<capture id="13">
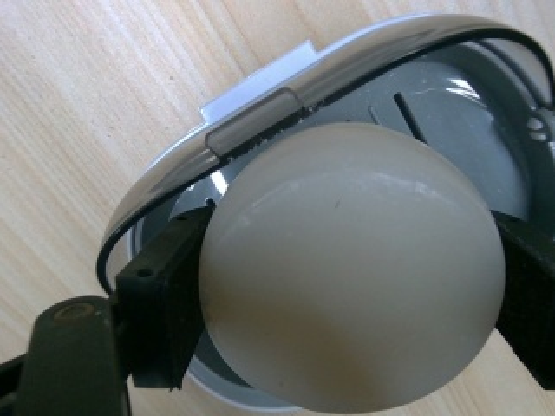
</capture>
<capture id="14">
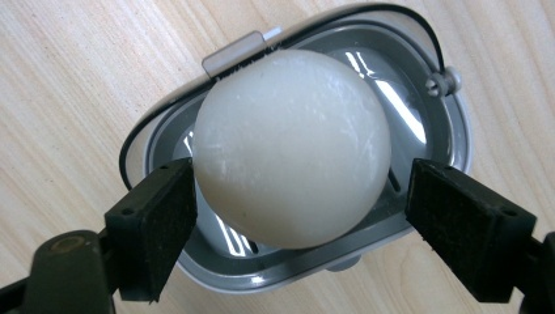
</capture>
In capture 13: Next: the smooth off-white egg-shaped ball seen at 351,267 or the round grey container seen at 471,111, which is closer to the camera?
The smooth off-white egg-shaped ball.
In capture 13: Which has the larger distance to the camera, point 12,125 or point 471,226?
Point 12,125.
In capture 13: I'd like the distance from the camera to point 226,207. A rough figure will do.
Approximately 78 mm.
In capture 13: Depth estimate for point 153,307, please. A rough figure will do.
Approximately 68 mm.
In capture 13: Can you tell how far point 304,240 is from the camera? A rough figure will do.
Approximately 71 mm.
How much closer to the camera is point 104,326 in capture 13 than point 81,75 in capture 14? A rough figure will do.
86 mm.
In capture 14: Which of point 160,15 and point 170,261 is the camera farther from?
Point 160,15.
